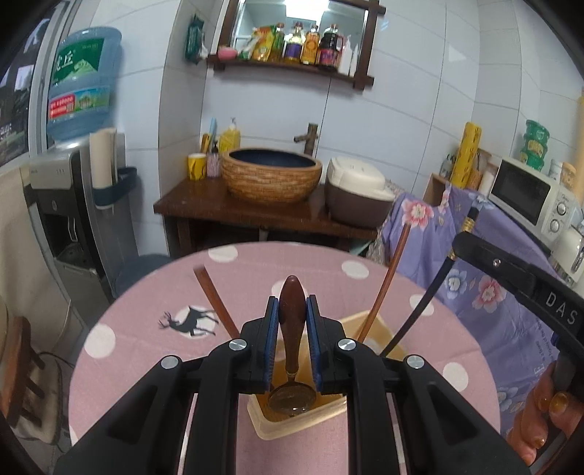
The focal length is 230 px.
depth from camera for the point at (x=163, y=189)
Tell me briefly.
72.0 centimetres or so.
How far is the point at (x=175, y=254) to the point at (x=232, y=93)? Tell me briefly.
roughly 78.4 centimetres
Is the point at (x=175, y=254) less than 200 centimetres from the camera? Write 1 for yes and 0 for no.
1
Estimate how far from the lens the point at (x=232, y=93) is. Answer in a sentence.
Its depth is about 84.7 centimetres.
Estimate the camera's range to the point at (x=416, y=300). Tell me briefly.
Roughly 46.1 centimetres from the viewpoint.
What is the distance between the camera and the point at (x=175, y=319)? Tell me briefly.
About 32.8 centimetres.
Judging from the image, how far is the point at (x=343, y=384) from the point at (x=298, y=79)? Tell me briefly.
Just about 110.7 centimetres.
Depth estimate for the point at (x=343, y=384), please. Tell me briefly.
6.5 centimetres, roughly.
